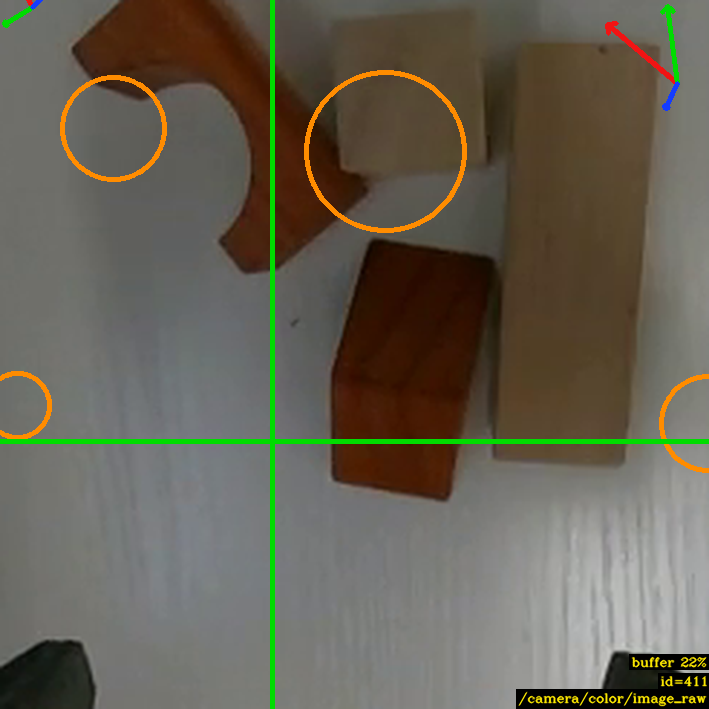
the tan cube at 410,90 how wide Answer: 3.0 centimeters
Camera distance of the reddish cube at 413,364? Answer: 24.4 centimeters
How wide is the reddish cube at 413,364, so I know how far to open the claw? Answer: 3.0 centimeters
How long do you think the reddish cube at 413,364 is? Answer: 5.7 centimeters
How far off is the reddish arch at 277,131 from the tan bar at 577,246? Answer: 6.8 centimeters
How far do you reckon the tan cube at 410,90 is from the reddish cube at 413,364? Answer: 5.5 centimeters
